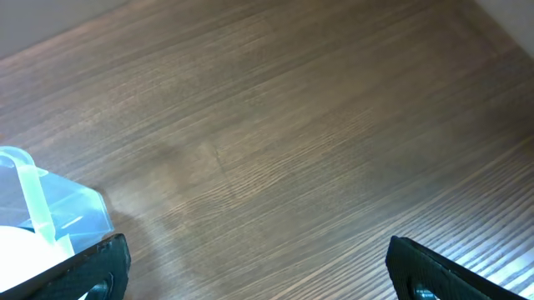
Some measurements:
In which lateral direction, left or right, does the container @ <48, 215> sit relative to the gripper?

left

How far in front of the end effector tip, along its axis, is the container @ <48, 215>? [cm] Digits only.

11.9

